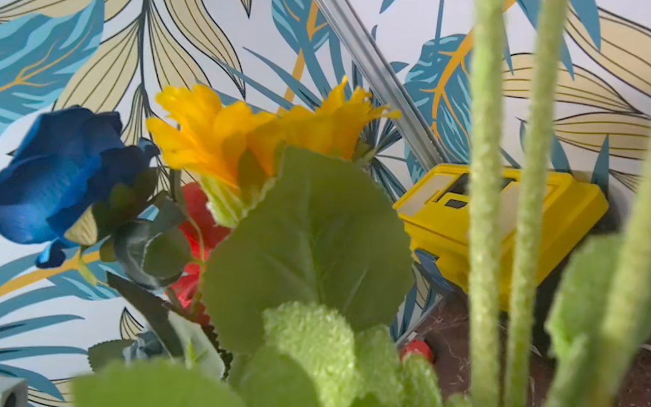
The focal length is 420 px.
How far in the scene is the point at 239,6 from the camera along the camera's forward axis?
69.0 cm

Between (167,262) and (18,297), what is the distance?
588 mm

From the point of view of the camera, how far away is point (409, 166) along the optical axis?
0.780m

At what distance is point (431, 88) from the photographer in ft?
2.127

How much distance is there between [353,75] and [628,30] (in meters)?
0.473

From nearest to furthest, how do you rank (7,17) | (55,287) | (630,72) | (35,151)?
(35,151), (630,72), (7,17), (55,287)

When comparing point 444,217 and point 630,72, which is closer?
point 630,72

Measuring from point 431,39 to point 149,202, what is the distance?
46.8cm

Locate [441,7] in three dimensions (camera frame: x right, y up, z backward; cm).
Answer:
(14.5, 22.1, -51.4)

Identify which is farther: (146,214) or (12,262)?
(12,262)

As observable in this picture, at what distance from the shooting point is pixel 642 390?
0.373 metres

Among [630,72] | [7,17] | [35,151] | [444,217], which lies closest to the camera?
[35,151]

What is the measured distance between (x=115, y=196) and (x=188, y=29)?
0.535 metres

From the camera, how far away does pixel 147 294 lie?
0.209m

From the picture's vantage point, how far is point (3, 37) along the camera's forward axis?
2.069 feet

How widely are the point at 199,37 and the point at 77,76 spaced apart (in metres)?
0.165

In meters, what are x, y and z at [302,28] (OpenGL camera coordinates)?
(-0.028, 0.257, -0.715)

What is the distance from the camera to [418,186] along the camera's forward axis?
2.370 ft

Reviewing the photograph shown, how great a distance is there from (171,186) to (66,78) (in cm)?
53.0

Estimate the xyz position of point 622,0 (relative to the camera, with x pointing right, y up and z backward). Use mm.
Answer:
(236, 151, -308)

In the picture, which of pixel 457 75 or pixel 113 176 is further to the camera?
pixel 457 75

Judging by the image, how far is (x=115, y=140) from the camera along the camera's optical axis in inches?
8.37

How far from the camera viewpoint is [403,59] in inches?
26.27
